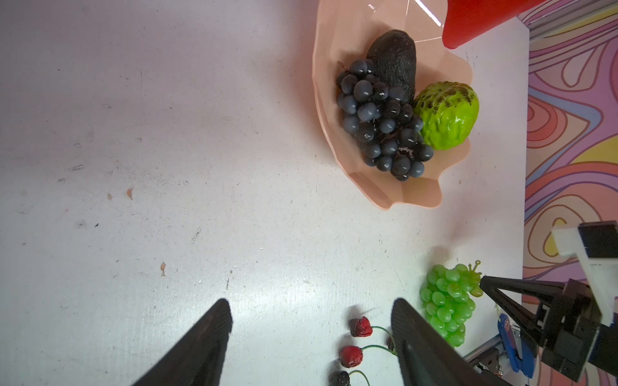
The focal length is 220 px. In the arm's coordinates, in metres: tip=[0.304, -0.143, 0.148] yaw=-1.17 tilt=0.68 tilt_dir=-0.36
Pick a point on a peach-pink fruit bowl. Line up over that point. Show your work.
Peach-pink fruit bowl: at (417, 200)
Where the gripper would land: (239, 246)
Gap right in the image ≈ 0.192 m
Gap up in the image ≈ 0.041 m
Image right, in the arm's axes = (cos(yaw), sin(yaw)) = (cos(-1.17), sin(-1.17)) = (0.390, -0.921)
Image up, in the arm's axes = (-sin(yaw), cos(yaw)) = (0.921, 0.390)
Move = gap right × image right + gap up × image up = 0.192 × (0.390, -0.921) + 0.041 × (0.921, 0.390) = (0.113, -0.161) m
Target = tip + move = (0.304, -0.143) + (0.113, -0.161) = (0.417, -0.304) m
Distance to move = √(0.113² + (-0.161)²) = 0.197 m
Lined up to begin with (within 0.02 m)? 0.197 ≥ 0.02, so no
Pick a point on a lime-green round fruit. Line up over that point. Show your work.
Lime-green round fruit: at (446, 115)
Where the gripper would land: (239, 246)
Gap right in the image ≈ 0.201 m
Gap up in the image ≈ 0.129 m
Image right, in the arm's axes = (cos(yaw), sin(yaw)) = (cos(-1.17), sin(-1.17)) = (0.390, -0.921)
Image up, in the arm's axes = (-sin(yaw), cos(yaw)) = (0.921, 0.390)
Move = gap right × image right + gap up × image up = 0.201 × (0.390, -0.921) + 0.129 × (0.921, 0.390) = (0.197, -0.135) m
Target = tip + move = (0.304, -0.143) + (0.197, -0.135) = (0.501, -0.278) m
Distance to move = √(0.197² + (-0.135)²) = 0.239 m
Lined up to begin with (within 0.02 m)? 0.239 ≥ 0.02, so no
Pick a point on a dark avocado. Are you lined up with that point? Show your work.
Dark avocado: at (394, 60)
Where the gripper would land: (239, 246)
Gap right in the image ≈ 0.149 m
Gap up in the image ≈ 0.183 m
Image right, in the arm's axes = (cos(yaw), sin(yaw)) = (cos(-1.17), sin(-1.17)) = (0.390, -0.921)
Image up, in the arm's axes = (-sin(yaw), cos(yaw)) = (0.921, 0.390)
Move = gap right × image right + gap up × image up = 0.149 × (0.390, -0.921) + 0.183 × (0.921, 0.390) = (0.227, -0.066) m
Target = tip + move = (0.304, -0.143) + (0.227, -0.066) = (0.531, -0.209) m
Distance to move = √(0.227² + (-0.066)²) = 0.236 m
Lined up (within 0.02 m)? 0.236 ≥ 0.02, so no
